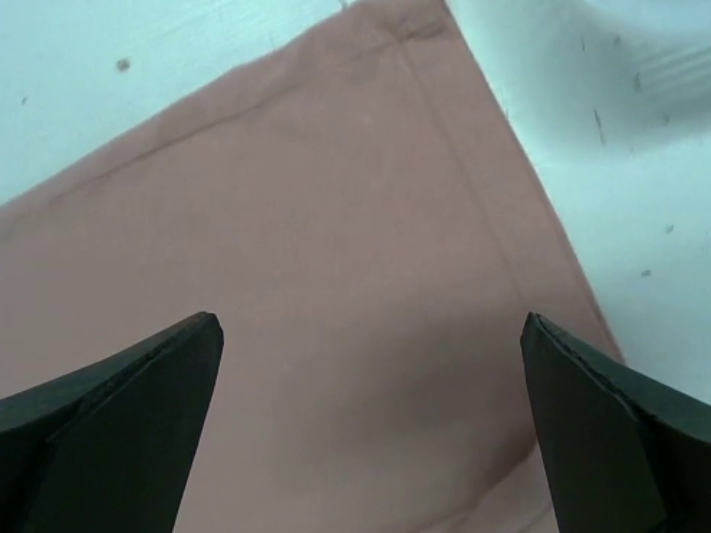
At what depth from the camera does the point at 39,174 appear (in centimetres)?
29.1

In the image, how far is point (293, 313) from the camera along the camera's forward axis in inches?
10.65

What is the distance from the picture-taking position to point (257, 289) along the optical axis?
0.273m

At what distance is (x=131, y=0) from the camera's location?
0.915 ft

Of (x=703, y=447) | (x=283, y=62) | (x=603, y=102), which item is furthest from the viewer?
(x=283, y=62)

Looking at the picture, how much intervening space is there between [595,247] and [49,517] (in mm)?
228

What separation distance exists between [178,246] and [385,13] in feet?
0.484

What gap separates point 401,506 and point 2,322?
22.2 cm

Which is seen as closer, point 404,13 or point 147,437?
point 147,437

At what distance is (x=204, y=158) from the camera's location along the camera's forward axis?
27.6 cm

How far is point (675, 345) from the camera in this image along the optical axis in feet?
0.791

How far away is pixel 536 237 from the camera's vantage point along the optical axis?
0.250m

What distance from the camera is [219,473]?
0.281 m

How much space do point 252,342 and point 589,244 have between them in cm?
16.4

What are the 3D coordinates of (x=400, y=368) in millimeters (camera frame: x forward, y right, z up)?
(263, 21, -48)

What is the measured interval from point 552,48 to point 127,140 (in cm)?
20.6

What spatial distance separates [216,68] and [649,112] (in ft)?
0.660

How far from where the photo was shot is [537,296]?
0.251 m

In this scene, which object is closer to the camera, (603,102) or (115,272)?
(603,102)

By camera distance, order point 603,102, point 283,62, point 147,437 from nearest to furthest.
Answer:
1. point 147,437
2. point 603,102
3. point 283,62

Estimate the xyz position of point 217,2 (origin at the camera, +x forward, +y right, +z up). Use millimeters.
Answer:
(272, -66, 126)

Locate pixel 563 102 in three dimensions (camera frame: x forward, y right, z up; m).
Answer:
(0.246, 0.093, 0.073)

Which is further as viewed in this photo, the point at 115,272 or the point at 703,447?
the point at 115,272
